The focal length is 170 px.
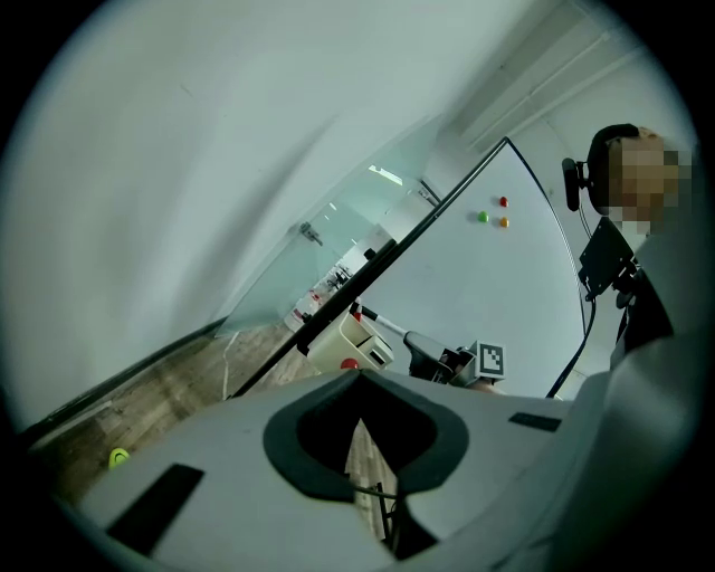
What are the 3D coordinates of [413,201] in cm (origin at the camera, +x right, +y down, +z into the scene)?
(88.4, -126.5, 235.9)

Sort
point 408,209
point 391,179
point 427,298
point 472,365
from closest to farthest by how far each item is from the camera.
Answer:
1. point 472,365
2. point 427,298
3. point 391,179
4. point 408,209

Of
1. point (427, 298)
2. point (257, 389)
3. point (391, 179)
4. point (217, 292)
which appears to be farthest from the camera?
point (391, 179)

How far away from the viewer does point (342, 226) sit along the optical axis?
130.3 centimetres

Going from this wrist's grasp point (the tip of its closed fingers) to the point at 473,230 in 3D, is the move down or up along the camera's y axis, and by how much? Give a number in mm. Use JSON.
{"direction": "up", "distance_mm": 187}

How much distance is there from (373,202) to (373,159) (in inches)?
18.86

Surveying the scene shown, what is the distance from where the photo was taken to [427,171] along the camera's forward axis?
1.59 m

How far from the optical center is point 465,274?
1.217 feet

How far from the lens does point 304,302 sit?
205.7 cm

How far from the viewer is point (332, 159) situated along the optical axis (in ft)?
2.15

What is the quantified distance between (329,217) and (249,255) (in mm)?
549

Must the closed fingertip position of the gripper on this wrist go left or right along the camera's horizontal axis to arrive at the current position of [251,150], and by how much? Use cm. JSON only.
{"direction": "left", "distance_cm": 27.9}

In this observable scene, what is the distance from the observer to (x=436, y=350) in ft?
0.88

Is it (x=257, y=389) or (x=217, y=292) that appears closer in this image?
(x=217, y=292)

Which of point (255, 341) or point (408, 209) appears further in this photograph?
point (408, 209)

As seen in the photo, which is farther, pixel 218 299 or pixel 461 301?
pixel 218 299

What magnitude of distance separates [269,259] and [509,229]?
1.10 m

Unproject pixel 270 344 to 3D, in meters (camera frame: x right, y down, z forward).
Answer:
(-0.813, 0.579, 1.465)

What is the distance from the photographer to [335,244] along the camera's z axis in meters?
1.45

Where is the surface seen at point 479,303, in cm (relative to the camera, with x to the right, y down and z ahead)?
(32.1, 5.0, 38.0)

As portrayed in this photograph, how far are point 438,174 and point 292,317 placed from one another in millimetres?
2390

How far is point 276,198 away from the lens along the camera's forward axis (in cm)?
59.9

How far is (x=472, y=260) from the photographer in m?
0.37

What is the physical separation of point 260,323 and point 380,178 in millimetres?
1659

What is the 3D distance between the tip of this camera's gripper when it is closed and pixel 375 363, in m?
0.19

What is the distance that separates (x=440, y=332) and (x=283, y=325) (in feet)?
6.09

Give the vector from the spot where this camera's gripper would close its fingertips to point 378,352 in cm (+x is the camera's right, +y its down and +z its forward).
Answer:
(3.0, 6.4, 16.6)
